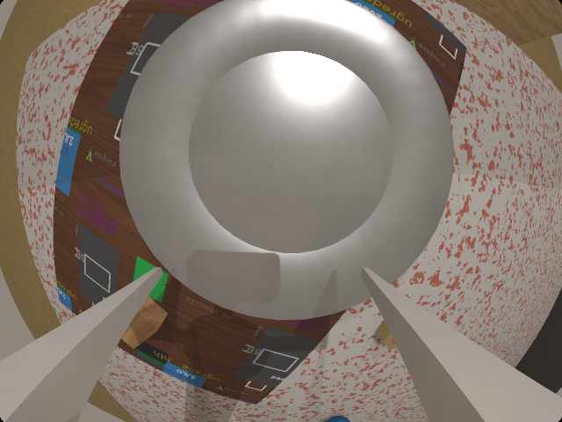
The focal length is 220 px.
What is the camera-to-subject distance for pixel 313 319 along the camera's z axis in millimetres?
156

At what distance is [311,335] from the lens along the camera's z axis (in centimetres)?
16.0

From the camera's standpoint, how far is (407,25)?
10.3 cm

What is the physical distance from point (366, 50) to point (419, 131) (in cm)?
6.1

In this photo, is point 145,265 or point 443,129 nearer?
point 443,129

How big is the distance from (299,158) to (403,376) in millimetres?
290

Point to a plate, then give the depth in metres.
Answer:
(285,155), 0.123 metres

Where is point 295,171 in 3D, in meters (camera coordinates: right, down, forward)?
(0.008, -0.023, 0.125)

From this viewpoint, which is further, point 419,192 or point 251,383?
point 251,383

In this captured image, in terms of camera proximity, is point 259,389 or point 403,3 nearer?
point 403,3

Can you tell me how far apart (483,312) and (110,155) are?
1.412 feet

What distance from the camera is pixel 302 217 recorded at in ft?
0.432

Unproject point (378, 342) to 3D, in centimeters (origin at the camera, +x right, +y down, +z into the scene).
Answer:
(9.3, 12.6, 16.7)

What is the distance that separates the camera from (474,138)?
12.4 centimetres

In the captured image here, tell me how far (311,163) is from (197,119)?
0.243 ft

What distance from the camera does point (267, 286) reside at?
0.135 m

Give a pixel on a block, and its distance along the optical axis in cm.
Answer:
[144,323], 12.9 cm

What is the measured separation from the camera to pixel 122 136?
10.6 centimetres

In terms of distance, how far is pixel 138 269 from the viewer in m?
0.143
